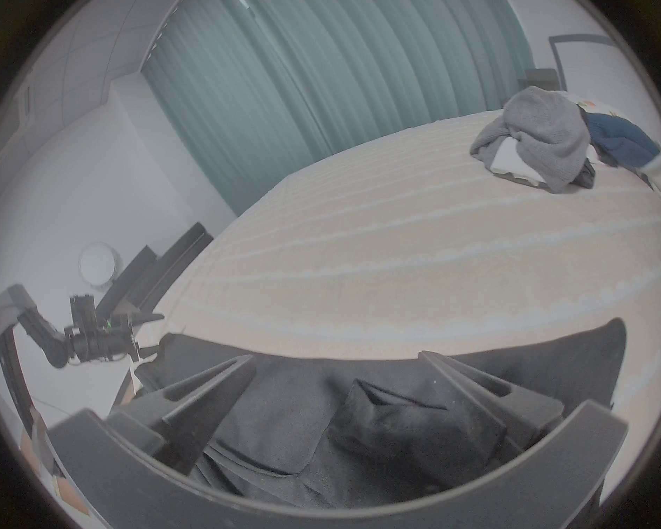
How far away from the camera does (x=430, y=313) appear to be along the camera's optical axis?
12.8 cm

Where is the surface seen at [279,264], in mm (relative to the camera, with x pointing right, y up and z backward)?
(-85, 0, -299)

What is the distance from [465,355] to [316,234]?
27.1 cm

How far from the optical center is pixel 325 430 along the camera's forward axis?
91 mm

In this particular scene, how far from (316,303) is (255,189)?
6.783ft

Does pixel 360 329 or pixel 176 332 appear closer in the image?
pixel 360 329

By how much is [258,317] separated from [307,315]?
8.0cm

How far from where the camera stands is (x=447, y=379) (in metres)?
0.060

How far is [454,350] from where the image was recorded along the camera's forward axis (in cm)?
10.0

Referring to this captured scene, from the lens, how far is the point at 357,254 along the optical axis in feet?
0.736

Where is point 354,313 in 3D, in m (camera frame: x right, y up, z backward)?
(0.022, -0.046, -0.164)

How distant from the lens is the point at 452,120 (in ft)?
2.048

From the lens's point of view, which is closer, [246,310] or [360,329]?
[360,329]

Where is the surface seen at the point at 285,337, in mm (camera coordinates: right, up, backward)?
(-48, -77, -180)

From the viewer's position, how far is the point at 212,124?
4.522 ft

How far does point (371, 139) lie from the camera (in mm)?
1163

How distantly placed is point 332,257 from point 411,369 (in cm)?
16.9

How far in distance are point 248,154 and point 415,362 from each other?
2.060 metres

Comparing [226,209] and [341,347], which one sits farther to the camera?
[226,209]

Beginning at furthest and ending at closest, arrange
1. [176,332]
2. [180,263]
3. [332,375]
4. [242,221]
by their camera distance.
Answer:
[180,263], [242,221], [176,332], [332,375]

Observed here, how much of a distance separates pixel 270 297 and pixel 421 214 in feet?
0.768

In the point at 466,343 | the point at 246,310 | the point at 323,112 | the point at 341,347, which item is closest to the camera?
the point at 466,343

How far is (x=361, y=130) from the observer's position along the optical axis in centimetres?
114.0
